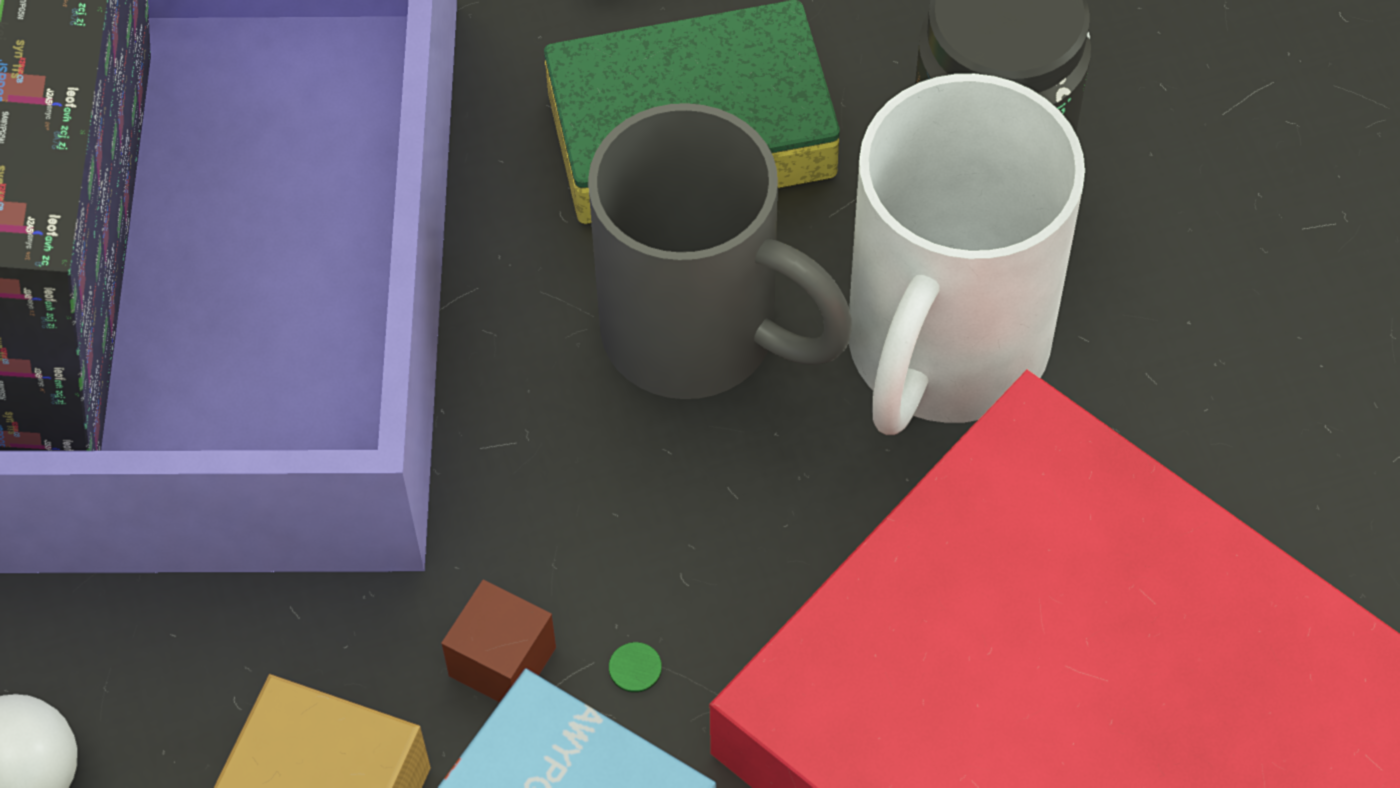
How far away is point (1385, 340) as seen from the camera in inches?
40.68

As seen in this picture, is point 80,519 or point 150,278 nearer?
point 80,519

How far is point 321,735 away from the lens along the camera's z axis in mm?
914

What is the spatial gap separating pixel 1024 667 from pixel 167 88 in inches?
16.82

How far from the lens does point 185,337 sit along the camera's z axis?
1.036m

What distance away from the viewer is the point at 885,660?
0.920 metres

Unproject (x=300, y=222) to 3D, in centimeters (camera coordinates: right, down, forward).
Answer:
(-15.6, -6.7, 106.2)

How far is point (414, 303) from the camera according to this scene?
962mm

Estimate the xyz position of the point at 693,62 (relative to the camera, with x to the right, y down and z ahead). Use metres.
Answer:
(-0.003, -0.130, 1.064)

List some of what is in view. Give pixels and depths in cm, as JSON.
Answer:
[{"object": "block", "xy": [497, 641], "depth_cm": 94.3}, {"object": "mug", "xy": [703, 295], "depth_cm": 96.2}]

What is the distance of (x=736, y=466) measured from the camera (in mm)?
1009

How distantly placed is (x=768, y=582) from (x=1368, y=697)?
0.705 feet

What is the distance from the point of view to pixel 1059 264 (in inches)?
37.54

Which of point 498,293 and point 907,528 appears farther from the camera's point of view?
point 498,293

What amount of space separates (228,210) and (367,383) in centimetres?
9.9

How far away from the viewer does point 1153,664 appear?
91.8cm

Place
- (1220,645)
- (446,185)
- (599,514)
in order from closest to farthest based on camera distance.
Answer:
(1220,645) → (599,514) → (446,185)

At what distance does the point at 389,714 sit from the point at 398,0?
308 millimetres
